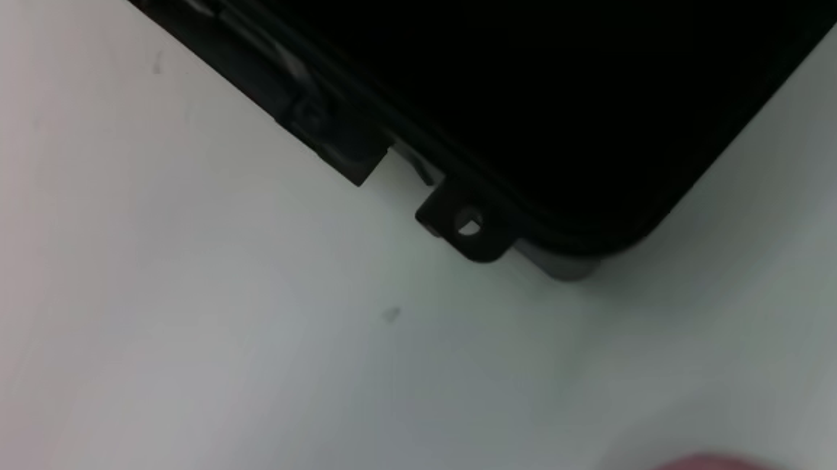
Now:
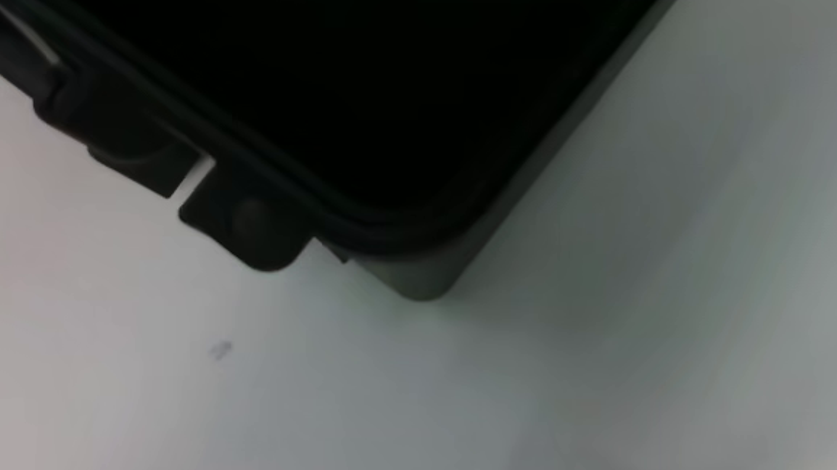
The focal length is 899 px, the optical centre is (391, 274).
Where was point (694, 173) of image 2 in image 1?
[806, 180]
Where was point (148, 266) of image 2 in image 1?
[332, 241]
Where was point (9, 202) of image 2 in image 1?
[219, 183]
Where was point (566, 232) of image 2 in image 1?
[690, 228]
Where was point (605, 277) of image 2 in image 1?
[723, 268]
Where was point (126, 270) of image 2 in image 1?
[314, 244]
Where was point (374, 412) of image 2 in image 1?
[518, 372]
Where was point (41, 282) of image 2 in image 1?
[244, 251]
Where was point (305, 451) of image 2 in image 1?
[458, 401]
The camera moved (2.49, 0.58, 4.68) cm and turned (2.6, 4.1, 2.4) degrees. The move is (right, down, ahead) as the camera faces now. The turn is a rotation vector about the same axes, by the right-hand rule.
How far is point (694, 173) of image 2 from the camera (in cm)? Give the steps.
Match in image 1: (806, 180)
Lens distortion: small
With the camera's turn undone = (806, 180) rotated by (-2.6, -4.1, -2.4) degrees = (726, 208)
Parallax in y = 208 - 173 = 35 px
Pixels from centre = 208 - 274 = -66 px
Depth = (focal length * move down - pixels from centre * move ahead) / parallax = (899 * 0.58 - (-66) * 4.68) / 35 = (521.42 - (-308.88)) / 35 = 830.3 / 35 = 23.7 cm
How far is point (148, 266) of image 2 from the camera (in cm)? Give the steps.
Match in image 1: (332, 241)
Lens distortion: small
With the camera's turn undone = (332, 241) rotated by (-2.6, -4.1, -2.4) degrees = (267, 286)
Parallax in x = 267 - 148 = 119 px
Pixels from centre = 267 - 391 = -124 px
Depth = (focal length * move right - pixels from centre * move ahead) / parallax = (899 * 2.49 - (-124) * 4.68) / 119 = (2238.51 - (-580.32)) / 119 = 2818.83 / 119 = 23.7 cm
